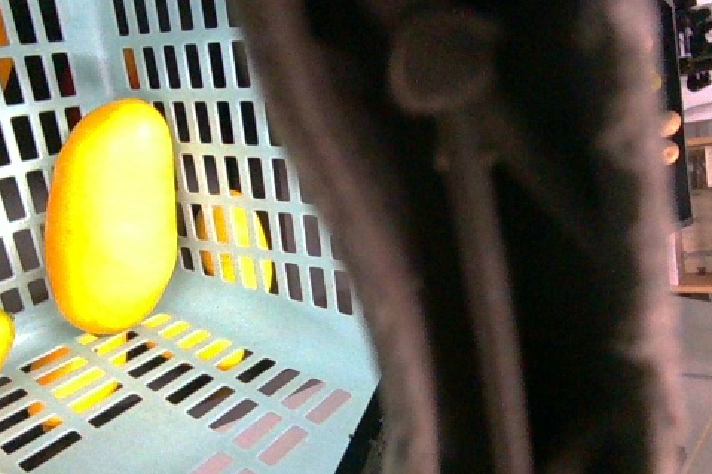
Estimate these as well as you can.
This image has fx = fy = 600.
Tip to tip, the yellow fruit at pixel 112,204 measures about 115 millimeters.
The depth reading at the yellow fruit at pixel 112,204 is 285 millimeters.
